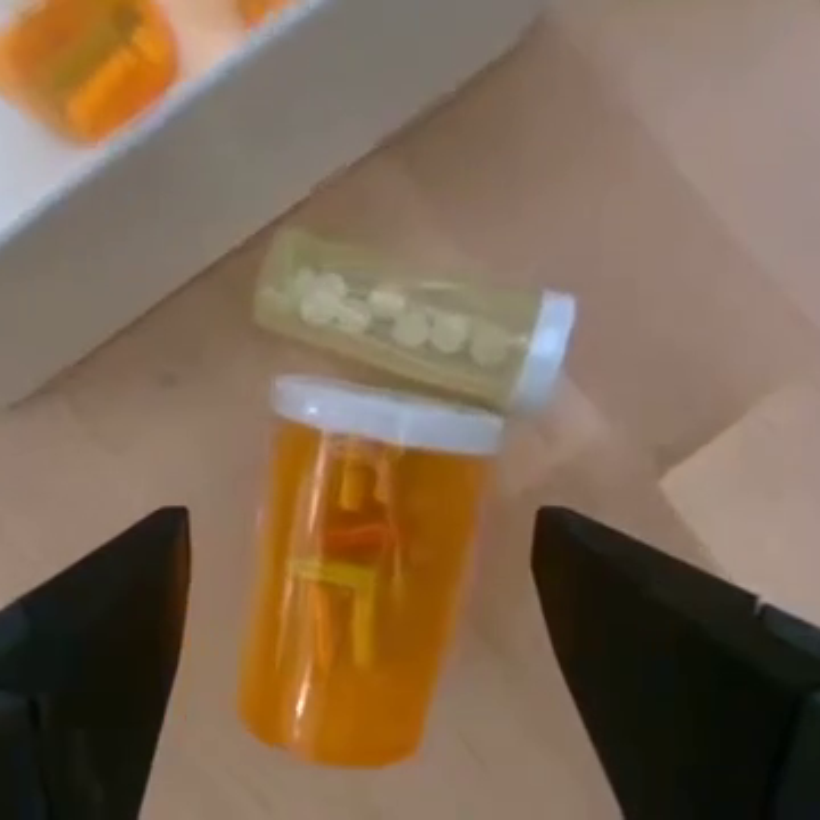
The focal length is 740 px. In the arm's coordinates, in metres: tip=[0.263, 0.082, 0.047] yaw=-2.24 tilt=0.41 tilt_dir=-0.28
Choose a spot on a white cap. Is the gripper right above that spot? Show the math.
White cap: at (540, 374)
Going straight down, the gripper lands at: (386, 520)
Gap right in the image ~ 0.029 m
Gap up in the image ~ 0.027 m
Image right, in the arm's axes = (cos(yaw), sin(yaw)) = (cos(-2.24), sin(-2.24)) = (-0.620, -0.784)
Image up, in the arm's axes = (-sin(yaw), cos(yaw)) = (0.784, -0.620)
Move = gap right * image right + gap up * image up = 0.029 * (-0.620, -0.784) + 0.027 * (0.784, -0.620) = (0.003, -0.039) m
New position = tip + move = (0.263, 0.082) + (0.003, -0.039) = (0.266, 0.043) m
Distance to move = sqrt(0.003**2 + (-0.039)**2) = 0.039 m
Lined up (within 0.02 m)? 0.039 >= 0.02, so no
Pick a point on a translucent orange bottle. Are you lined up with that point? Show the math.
Translucent orange bottle: at (383, 454)
Going straight down, the gripper lands at: (386, 520)
Gap right in the image ~ -0.001 m
Gap up in the image ~ 0.012 m
Image right, in the arm's axes = (cos(yaw), sin(yaw)) = (cos(-2.24), sin(-2.24)) = (-0.620, -0.784)
Image up, in the arm's axes = (-sin(yaw), cos(yaw)) = (0.784, -0.620)
Move = gap right * image right + gap up * image up = -0.001 * (-0.620, -0.784) + 0.012 * (0.784, -0.620) = (0.010, -0.007) m
New position = tip + move = (0.263, 0.082) + (0.010, -0.007) = (0.273, 0.075) m
Distance to move = sqrt(0.010**2 + (-0.007)**2) = 0.012 m
Lined up (within 0.02 m)? 0.012 < 0.02, so yes
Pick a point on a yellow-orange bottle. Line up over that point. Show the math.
Yellow-orange bottle: at (74, 58)
Going straight down, the gripper lands at: (386, 520)
Gap right in the image ~ -0.069 m
Gap up in the image ~ 0.096 m
Image right, in the arm's axes = (cos(yaw), sin(yaw)) = (cos(-2.24), sin(-2.24)) = (-0.620, -0.784)
Image up, in the arm's axes = (-sin(yaw), cos(yaw)) = (0.784, -0.620)
Move = gap right * image right + gap up * image up = -0.069 * (-0.620, -0.784) + 0.096 * (0.784, -0.620) = (0.118, -0.005) m
New position = tip + move = (0.263, 0.082) + (0.118, -0.005) = (0.381, 0.077) m
Distance to move = sqrt(0.118**2 + (-0.005)**2) = 0.118 m
Lined up to begin with (within 0.02 m)? 0.118 >= 0.02, so no
